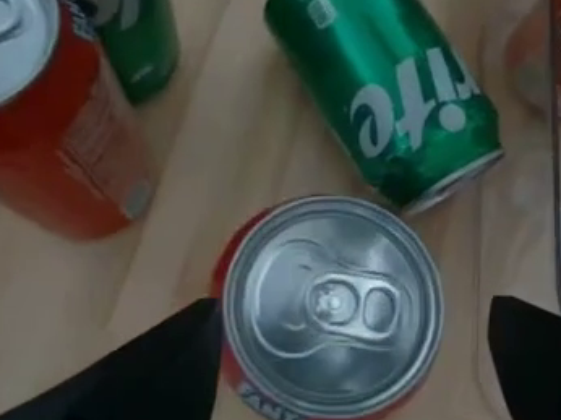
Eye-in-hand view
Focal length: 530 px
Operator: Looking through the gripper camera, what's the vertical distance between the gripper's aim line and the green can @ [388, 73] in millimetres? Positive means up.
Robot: +43
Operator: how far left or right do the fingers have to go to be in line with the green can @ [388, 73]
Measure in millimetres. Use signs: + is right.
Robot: +24
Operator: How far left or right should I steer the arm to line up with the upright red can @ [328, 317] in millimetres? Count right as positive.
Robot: -4
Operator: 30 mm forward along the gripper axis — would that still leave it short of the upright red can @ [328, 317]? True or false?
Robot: false
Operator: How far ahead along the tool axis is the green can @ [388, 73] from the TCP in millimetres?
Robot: 125
